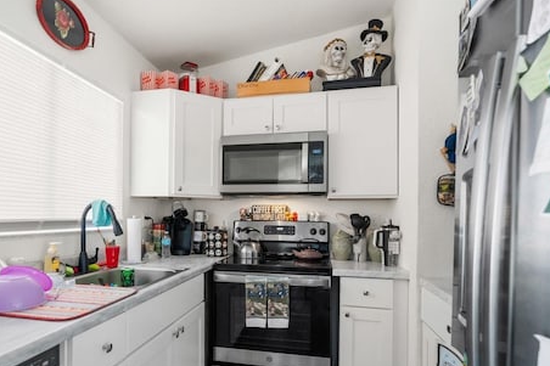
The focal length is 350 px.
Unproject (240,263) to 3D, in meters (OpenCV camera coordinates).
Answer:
(-0.25, 0.57, 2.38)

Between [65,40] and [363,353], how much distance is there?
252 cm

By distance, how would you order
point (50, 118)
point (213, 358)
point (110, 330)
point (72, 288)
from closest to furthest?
point (110, 330) < point (72, 288) < point (50, 118) < point (213, 358)

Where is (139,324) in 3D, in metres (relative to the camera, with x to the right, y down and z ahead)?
(-0.57, 0.60, 1.36)

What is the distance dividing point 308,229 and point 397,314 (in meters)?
0.86

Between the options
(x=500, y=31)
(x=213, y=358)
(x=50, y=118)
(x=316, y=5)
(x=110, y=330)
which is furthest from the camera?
(x=316, y=5)

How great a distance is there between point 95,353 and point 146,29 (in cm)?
217

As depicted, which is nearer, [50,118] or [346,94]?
[50,118]

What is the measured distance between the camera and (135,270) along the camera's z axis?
1992mm

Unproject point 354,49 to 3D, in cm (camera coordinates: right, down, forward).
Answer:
(62, -107, 302)

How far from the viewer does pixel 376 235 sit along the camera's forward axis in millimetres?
2502

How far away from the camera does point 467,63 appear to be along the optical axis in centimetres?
91

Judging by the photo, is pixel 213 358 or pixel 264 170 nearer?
pixel 213 358

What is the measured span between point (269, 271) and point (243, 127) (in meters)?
1.16

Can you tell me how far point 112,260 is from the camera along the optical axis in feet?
6.55

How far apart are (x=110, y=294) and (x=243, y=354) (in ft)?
3.88

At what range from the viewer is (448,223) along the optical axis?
1959 millimetres

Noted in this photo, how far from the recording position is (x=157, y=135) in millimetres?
2523

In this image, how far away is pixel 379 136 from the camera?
8.45 ft

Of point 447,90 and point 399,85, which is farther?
point 399,85

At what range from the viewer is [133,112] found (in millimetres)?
2577

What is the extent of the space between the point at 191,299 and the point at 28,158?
116 centimetres

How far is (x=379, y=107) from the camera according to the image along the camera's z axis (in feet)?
8.49
